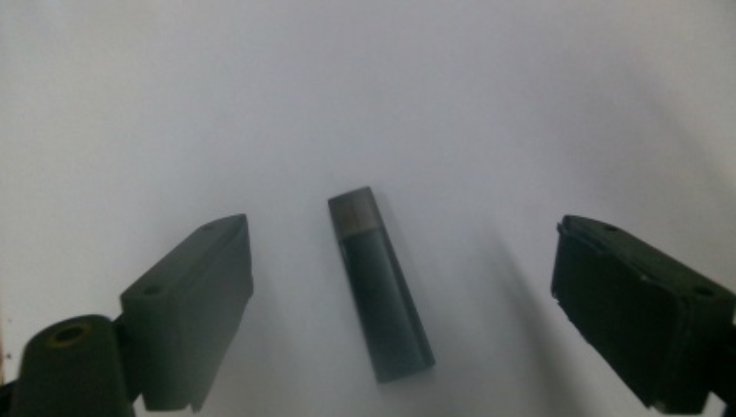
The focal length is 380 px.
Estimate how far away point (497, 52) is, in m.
0.151
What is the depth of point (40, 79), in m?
0.172
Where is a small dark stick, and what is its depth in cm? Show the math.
Location: (379, 285)
Endpoints: (346, 193), (407, 376)
Size in pixels = √((407 - 346)² + (376 - 193)²) = 193 px
Physical size ≈ 6.3 cm
Depth = focal length × physical size / size in pixels = 380 × 6.3 / 193 = 12.4 cm
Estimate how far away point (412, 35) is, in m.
0.158
